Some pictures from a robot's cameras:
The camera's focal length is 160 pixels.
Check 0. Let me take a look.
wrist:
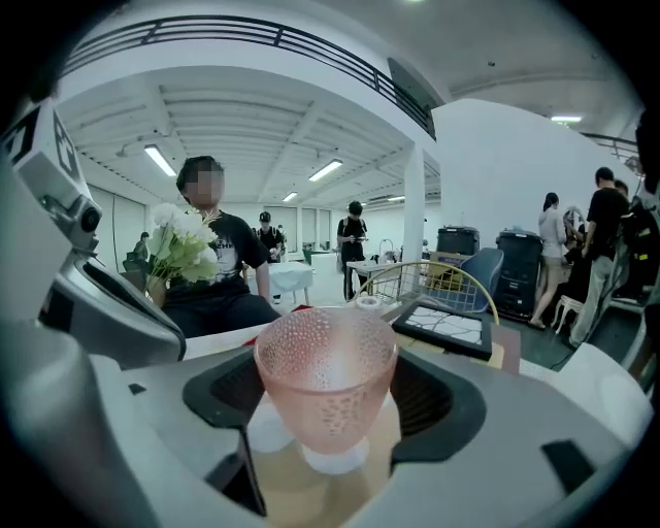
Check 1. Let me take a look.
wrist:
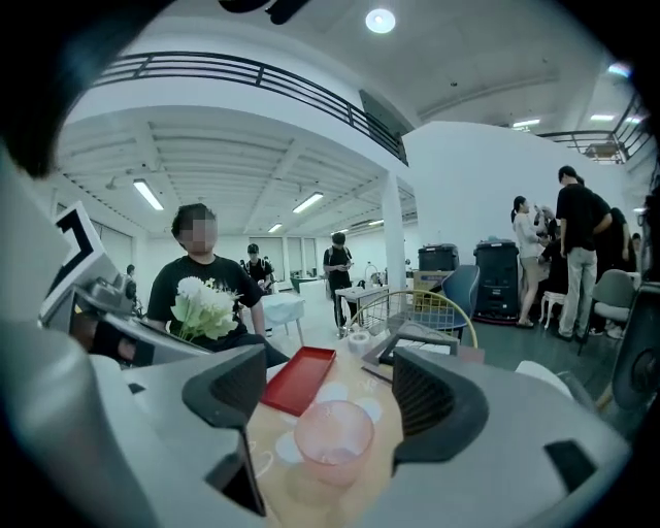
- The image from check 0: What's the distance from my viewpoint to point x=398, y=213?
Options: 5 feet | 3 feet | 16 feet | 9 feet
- 16 feet
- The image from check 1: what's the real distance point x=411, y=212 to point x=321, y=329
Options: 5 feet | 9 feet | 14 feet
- 14 feet
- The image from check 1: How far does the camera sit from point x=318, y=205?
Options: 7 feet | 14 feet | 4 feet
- 14 feet
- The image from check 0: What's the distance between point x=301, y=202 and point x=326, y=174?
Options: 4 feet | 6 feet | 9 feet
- 6 feet
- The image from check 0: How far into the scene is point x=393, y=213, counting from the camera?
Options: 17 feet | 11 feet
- 17 feet
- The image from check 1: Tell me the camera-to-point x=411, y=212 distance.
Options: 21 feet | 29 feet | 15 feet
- 15 feet
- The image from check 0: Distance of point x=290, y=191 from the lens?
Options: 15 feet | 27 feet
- 15 feet
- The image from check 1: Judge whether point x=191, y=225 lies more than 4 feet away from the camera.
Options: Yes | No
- No
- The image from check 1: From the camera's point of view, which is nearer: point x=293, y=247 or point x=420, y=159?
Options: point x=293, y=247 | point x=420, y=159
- point x=420, y=159
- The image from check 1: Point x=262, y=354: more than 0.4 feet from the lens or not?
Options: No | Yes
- No
